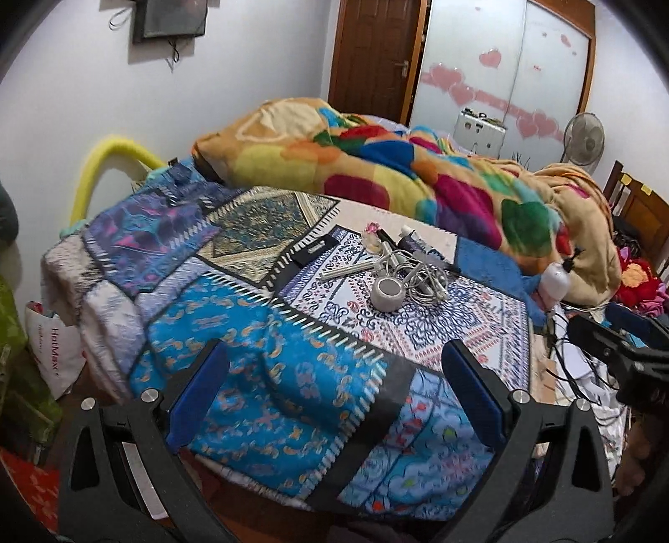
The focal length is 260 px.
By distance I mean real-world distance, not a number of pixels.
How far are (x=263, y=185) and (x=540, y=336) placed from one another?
617 mm

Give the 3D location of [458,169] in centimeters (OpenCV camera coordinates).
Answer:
(27.6, -22.3, 49.6)

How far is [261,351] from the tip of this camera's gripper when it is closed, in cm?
13.8

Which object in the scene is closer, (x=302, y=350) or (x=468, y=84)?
(x=302, y=350)

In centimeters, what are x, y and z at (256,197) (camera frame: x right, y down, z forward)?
(-15.0, -13.9, 46.5)

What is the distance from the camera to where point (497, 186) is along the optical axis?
0.485m

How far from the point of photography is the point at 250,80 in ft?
4.433

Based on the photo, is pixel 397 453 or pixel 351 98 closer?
pixel 397 453

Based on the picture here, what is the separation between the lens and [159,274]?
0.293m

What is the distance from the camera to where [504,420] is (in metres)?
0.062

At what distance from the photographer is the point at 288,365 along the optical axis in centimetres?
23.3

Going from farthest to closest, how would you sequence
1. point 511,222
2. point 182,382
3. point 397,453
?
point 511,222 → point 397,453 → point 182,382

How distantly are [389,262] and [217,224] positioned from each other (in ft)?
0.921

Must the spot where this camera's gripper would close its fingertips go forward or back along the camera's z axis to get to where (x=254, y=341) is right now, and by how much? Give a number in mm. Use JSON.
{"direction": "forward", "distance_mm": 114}

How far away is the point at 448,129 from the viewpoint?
5.667 feet

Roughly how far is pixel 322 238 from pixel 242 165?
1.084ft

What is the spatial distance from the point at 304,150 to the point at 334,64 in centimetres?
250.3

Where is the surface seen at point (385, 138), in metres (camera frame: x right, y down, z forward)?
(0.129, -0.336, 0.587)

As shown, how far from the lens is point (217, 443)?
8.44 inches

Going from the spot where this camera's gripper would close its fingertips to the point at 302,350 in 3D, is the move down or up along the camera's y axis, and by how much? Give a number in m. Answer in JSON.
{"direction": "down", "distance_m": 0.045}

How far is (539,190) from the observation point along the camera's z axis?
0.507m

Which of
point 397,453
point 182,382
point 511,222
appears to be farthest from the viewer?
point 511,222

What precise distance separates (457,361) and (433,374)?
0.160m

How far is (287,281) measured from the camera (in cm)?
30.9

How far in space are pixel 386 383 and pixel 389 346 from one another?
43mm

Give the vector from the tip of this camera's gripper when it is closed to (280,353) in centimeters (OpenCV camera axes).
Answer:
(-5.3, 4.8, 11.0)
